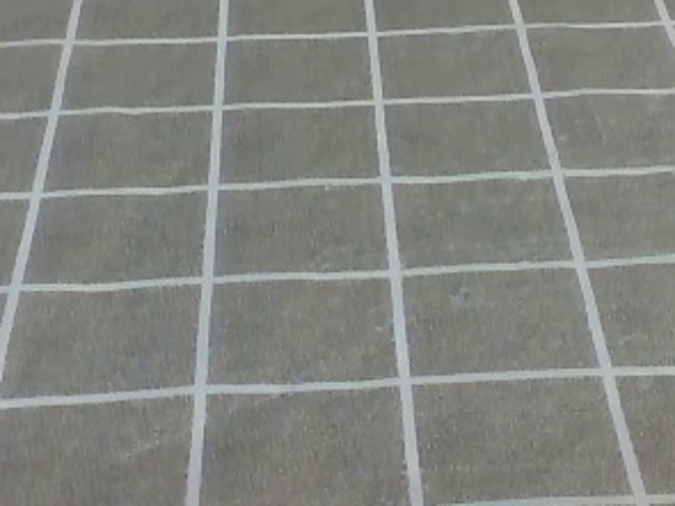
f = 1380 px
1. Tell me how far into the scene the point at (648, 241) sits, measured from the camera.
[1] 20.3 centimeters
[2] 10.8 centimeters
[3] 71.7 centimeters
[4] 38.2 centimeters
[4] 38.2 centimeters
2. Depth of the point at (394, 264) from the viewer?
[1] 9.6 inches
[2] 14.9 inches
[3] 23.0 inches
[2] 14.9 inches
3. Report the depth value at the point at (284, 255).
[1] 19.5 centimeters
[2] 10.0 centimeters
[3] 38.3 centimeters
[3] 38.3 centimeters
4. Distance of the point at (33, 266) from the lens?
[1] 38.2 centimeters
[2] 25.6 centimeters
[1] 38.2 centimeters
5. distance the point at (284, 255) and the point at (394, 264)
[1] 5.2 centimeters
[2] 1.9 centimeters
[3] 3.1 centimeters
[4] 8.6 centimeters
[3] 3.1 centimeters
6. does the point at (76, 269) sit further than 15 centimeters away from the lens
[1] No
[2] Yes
[2] Yes
